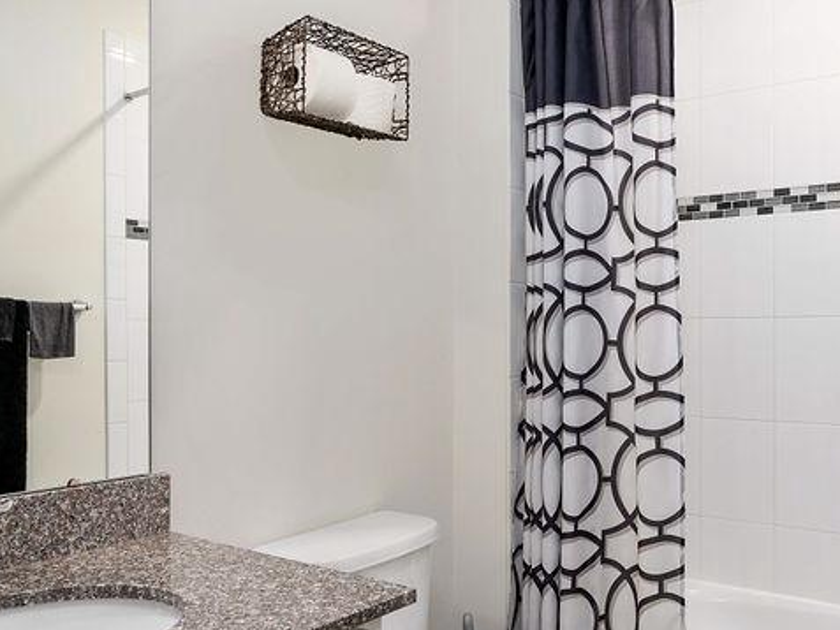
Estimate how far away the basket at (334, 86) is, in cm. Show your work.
Edge pixels: (259, 59), (410, 96)
True span ≈ 31.3 cm
Span in pixels = sqrt((410 - 259)^2 + (96 - 59)^2) = 155 px
Focal length ≈ 800 px
Distance = focal length * true span / span in pixels = 800 * 31.3 / 155 = 161.5 cm
